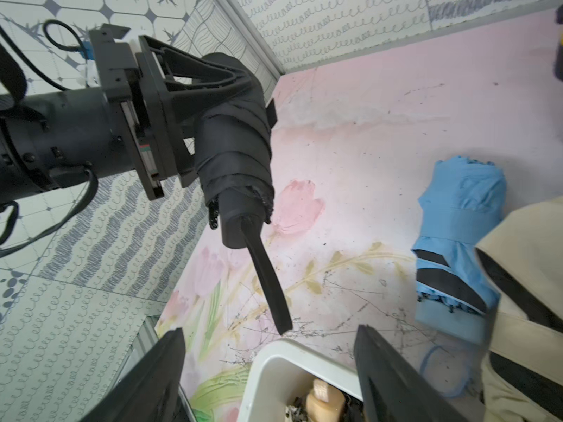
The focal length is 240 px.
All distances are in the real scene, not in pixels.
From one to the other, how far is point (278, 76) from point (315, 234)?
51.2cm

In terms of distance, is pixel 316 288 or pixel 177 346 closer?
pixel 177 346

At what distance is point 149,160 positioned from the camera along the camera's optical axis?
0.160m

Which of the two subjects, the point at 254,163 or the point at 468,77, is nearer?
the point at 254,163

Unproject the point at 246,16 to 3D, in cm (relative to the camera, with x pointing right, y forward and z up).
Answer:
(-8.9, 58.2, 45.9)

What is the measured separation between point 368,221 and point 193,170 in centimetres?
25.9

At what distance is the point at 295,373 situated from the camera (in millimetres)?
208

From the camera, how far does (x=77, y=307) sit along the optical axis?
0.480 meters

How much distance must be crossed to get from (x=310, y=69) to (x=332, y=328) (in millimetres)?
544

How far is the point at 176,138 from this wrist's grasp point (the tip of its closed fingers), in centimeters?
13.1

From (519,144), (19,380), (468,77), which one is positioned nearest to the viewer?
(519,144)

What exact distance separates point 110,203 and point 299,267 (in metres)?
0.419

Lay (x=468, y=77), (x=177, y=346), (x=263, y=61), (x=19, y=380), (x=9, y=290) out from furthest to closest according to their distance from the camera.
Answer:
(x=263, y=61), (x=19, y=380), (x=9, y=290), (x=468, y=77), (x=177, y=346)

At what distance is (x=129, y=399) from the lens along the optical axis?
0.196ft

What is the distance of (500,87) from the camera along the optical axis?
0.318m

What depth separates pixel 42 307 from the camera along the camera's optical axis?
1.441ft

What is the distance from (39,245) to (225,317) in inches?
14.65

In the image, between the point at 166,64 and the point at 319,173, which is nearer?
the point at 166,64

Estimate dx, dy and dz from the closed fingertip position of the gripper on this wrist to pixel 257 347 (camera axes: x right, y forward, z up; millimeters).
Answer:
(-33, 279, -152)

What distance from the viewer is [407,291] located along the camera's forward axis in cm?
29.0

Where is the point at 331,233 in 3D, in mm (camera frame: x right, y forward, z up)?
(78, 377, -33)

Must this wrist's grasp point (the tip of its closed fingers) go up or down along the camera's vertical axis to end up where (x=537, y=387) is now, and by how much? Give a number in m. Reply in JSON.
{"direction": "down", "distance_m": 0.062}

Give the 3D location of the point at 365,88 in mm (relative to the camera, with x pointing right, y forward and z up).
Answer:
(158, 456, 218)

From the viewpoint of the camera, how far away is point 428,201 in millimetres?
272

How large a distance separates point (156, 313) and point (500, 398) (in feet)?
2.169

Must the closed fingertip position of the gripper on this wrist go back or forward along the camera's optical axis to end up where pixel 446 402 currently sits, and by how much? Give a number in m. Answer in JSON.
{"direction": "back", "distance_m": 0.033}

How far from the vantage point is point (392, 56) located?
448 mm
